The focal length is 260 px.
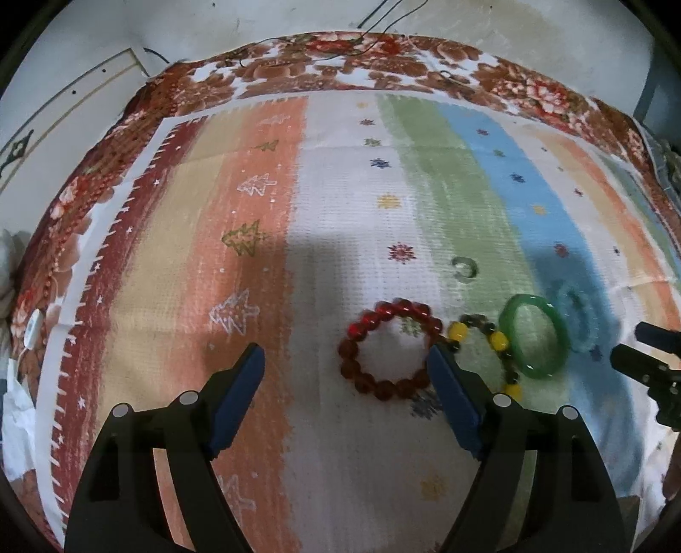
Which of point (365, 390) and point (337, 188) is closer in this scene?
point (365, 390)

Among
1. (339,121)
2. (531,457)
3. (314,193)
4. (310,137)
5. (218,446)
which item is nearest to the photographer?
(218,446)

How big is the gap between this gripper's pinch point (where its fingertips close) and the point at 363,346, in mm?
44

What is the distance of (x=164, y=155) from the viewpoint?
31.0 cm

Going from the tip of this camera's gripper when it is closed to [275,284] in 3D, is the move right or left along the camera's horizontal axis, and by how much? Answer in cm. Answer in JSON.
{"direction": "left", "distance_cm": 5.2}

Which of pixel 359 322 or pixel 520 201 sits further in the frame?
pixel 520 201

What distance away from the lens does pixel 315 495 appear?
116 mm

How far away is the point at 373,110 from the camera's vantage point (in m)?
0.345

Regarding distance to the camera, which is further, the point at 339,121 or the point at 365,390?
the point at 339,121

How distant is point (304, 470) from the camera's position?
0.125 meters

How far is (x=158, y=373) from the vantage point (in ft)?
0.501

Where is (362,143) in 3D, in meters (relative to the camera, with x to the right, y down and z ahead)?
(0.022, -0.171, 0.293)

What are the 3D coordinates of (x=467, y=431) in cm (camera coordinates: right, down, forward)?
(3.9, 4.8, 6.7)

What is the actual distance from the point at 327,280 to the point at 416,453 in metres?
0.137

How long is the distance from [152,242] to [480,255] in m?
0.323

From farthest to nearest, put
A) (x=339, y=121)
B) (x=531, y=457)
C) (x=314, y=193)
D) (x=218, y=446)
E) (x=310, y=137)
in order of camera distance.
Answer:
(x=339, y=121), (x=310, y=137), (x=314, y=193), (x=531, y=457), (x=218, y=446)

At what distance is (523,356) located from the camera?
0.155 meters

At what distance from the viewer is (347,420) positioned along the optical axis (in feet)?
0.475

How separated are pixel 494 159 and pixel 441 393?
33.8cm

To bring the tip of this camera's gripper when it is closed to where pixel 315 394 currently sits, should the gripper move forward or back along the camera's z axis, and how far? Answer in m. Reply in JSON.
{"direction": "forward", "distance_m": 0.023}

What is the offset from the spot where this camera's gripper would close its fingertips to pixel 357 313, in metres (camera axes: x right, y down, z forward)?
(0.009, -0.012, 0.052)

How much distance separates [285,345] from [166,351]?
0.325 ft

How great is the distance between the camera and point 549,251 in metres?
0.214

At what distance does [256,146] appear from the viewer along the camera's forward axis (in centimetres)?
29.3

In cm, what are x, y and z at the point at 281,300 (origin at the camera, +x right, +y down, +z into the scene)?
(-4.6, 1.5, 18.7)

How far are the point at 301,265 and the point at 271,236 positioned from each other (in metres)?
0.042

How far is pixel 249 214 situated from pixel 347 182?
101 mm
